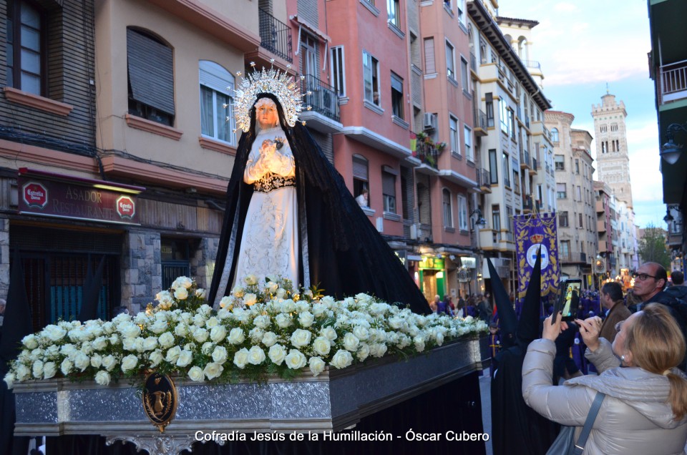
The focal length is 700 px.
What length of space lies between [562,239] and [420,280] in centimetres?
3650

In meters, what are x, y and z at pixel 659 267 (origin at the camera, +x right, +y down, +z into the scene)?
(2.88, 0.37, 6.38)

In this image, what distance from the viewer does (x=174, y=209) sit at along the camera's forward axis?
13219mm

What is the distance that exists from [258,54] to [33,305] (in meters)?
7.75

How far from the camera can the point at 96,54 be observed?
38.2 feet

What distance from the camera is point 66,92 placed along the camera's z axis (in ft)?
36.1

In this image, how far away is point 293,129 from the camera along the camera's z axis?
5402 millimetres

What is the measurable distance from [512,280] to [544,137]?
44.7 ft

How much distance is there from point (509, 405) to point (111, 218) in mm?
8557

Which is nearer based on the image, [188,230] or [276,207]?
[276,207]

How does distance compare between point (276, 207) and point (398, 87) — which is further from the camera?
point (398, 87)

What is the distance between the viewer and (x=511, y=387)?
4.50 meters

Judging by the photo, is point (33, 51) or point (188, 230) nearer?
point (33, 51)

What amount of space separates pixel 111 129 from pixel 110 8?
2072 mm

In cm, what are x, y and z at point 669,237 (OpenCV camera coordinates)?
(1872, 60, 4025)

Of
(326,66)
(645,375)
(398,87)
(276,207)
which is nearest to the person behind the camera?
(645,375)

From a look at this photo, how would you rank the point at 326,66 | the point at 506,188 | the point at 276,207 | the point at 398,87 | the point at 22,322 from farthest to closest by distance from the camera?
1. the point at 506,188
2. the point at 398,87
3. the point at 326,66
4. the point at 276,207
5. the point at 22,322

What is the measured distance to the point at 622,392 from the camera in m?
2.74

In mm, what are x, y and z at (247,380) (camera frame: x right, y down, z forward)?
(-451, 722, 3312)

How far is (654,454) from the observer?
279 cm

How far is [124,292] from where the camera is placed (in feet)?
39.3

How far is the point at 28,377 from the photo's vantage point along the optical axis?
150 inches

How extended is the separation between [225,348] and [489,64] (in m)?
33.4
